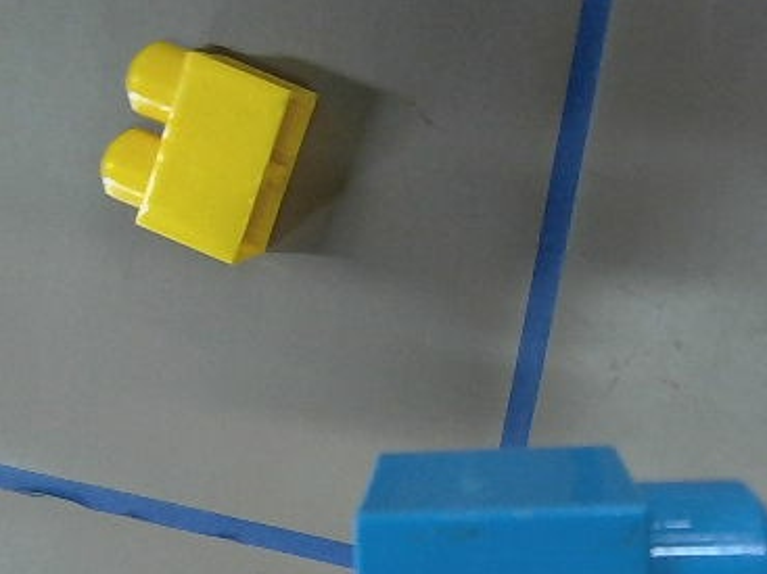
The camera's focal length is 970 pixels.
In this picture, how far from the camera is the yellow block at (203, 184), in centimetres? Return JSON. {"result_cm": 32.4}
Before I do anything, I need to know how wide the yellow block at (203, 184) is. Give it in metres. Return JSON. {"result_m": 0.055}
